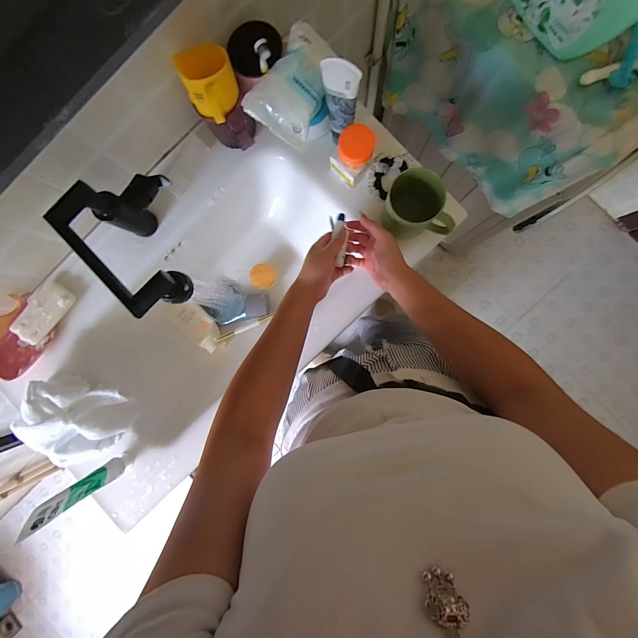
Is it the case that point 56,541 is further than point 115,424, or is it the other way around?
point 56,541

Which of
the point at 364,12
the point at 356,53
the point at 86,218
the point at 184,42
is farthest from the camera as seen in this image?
the point at 356,53

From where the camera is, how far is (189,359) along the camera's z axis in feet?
2.208

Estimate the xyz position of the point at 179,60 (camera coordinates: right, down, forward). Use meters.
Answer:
(-0.194, -0.361, 0.424)

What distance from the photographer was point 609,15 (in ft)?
1.543

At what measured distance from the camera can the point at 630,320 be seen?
1373mm

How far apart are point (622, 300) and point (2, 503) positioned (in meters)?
3.164

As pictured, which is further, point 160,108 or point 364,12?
point 364,12

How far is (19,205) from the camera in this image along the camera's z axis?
472 millimetres

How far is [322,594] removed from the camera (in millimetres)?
152

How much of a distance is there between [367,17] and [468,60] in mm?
266

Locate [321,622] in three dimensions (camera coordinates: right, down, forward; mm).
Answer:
(1, 142, 142)

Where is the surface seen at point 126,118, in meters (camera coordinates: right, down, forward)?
(-0.299, -0.313, 0.474)

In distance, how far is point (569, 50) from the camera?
0.530 metres

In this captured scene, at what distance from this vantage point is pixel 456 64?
0.647m

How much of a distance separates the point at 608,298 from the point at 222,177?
1682 mm

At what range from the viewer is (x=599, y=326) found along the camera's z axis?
1.405 m

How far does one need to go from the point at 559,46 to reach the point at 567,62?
32 mm

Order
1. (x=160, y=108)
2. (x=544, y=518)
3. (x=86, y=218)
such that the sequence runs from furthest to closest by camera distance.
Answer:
(x=86, y=218) > (x=160, y=108) > (x=544, y=518)

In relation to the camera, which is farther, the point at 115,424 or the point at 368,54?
the point at 368,54

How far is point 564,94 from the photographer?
563 millimetres

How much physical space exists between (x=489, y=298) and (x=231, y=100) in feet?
4.485

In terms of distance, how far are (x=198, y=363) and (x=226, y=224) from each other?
30.9 centimetres
